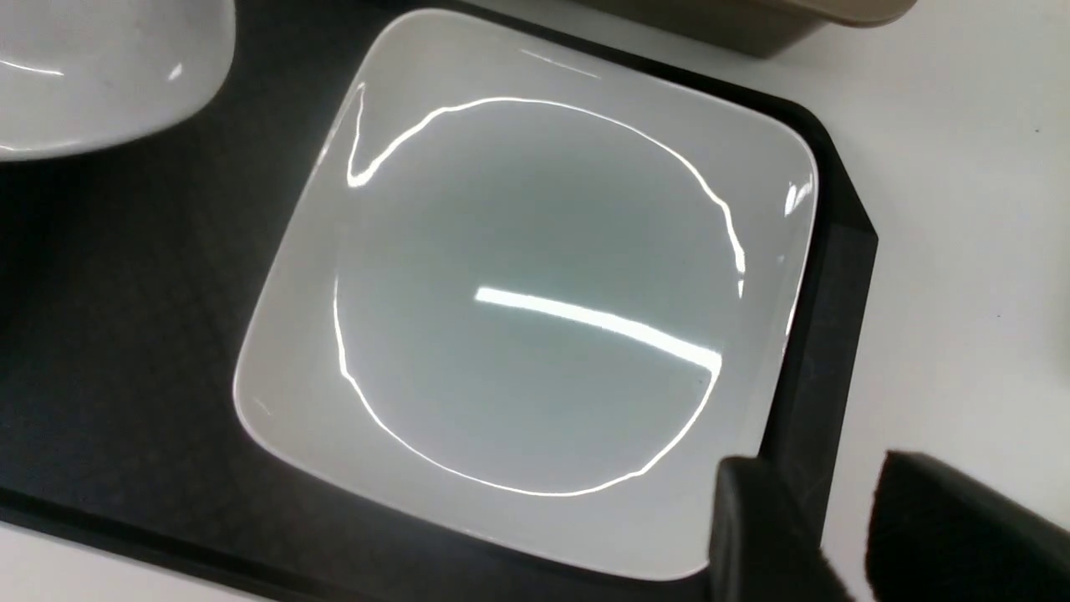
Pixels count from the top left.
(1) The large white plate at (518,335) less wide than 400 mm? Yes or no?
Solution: Yes.
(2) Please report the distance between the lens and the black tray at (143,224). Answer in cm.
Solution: 36.4 cm, roughly.
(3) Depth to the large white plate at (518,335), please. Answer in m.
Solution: Depth: 0.364 m.
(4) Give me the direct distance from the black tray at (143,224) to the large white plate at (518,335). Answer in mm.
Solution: Straight line: 187 mm.
